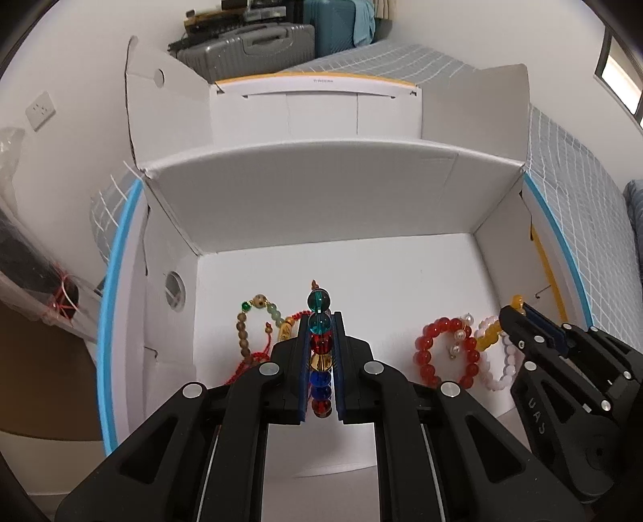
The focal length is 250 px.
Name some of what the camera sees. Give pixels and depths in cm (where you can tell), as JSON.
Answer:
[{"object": "multicolour bracelet", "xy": [320, 341]}, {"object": "white box", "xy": [333, 208], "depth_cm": 20.6}]

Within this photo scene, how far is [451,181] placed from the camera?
18.7 centimetres

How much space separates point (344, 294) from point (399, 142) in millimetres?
140

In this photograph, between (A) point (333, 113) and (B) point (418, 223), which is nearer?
(B) point (418, 223)

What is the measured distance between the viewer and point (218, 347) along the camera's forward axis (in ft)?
0.65

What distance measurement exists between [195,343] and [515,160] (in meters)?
0.35

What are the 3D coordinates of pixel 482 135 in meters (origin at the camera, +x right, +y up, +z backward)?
(0.195, 0.155, -0.219)

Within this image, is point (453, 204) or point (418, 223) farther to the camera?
point (418, 223)

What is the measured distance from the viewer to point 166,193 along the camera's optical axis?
0.15 meters

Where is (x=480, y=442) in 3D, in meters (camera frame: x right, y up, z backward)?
(0.042, -0.047, -0.042)

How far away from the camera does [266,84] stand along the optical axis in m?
0.29

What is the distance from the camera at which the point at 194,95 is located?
227mm

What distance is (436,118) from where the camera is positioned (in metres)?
0.31

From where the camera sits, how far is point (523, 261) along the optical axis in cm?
18.9

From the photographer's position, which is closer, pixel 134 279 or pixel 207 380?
pixel 134 279

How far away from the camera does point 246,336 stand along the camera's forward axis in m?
0.20

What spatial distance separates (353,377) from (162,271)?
16.3 centimetres

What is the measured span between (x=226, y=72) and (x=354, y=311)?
665 mm
